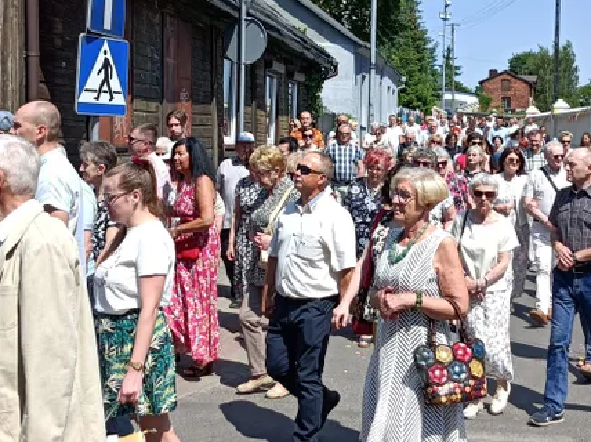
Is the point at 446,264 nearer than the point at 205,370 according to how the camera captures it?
Yes

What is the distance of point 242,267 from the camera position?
8835mm

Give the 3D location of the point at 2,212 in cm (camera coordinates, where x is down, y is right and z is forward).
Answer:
(-3, -95, 363)

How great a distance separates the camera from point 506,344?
7755 millimetres

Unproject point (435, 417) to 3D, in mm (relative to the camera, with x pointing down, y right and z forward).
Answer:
(829, 598, 4703)

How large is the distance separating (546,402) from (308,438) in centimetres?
185

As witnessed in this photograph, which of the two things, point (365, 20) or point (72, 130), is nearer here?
point (72, 130)

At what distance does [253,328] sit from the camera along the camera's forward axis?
8.30 m

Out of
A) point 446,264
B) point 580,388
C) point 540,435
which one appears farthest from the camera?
point 580,388

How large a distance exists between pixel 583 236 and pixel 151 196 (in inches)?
136

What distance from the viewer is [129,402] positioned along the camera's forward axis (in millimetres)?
4726

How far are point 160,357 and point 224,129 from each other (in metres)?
14.2

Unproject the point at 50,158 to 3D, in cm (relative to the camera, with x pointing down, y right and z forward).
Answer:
(-33, -126, 570)

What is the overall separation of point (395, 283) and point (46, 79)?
6765 mm

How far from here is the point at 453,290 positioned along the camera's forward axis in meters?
4.65

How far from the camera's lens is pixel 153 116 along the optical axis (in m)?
13.9

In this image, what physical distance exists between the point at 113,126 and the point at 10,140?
29.1 ft

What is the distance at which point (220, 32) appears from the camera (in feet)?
59.4

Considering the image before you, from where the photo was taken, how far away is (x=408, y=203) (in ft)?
15.5

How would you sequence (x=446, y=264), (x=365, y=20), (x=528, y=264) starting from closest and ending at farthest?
(x=446, y=264)
(x=528, y=264)
(x=365, y=20)

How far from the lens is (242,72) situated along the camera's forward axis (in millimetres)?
11062

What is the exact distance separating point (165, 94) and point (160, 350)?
393 inches

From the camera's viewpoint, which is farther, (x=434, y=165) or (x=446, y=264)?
(x=434, y=165)
